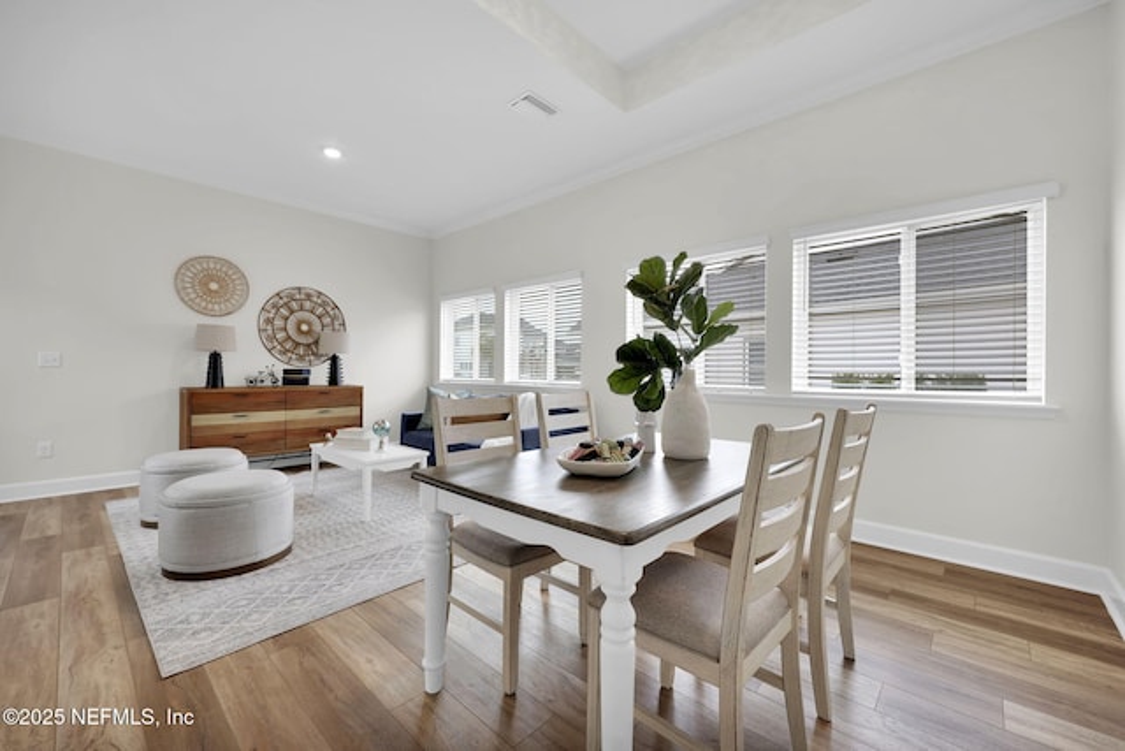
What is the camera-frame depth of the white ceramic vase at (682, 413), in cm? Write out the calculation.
Edges: (686, 367), (686, 460)
Actual size parallel to the image plane ≈ 33.6 cm
Apparent size = 460 - 367 = 93 px
Focal length ≈ 460 px
Distance = focal length × actual size / apparent size = 460 × 33.6 / 93 = 166.2 cm
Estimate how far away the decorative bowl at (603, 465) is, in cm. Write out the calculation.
Edges: (558, 465), (640, 463)
Actual size parallel to the image plane ≈ 24.4 cm
Apparent size = √((640 - 558)² + (465 - 463)²) = 82 px
Distance = focal length × actual size / apparent size = 460 × 24.4 / 82 = 136.9 cm
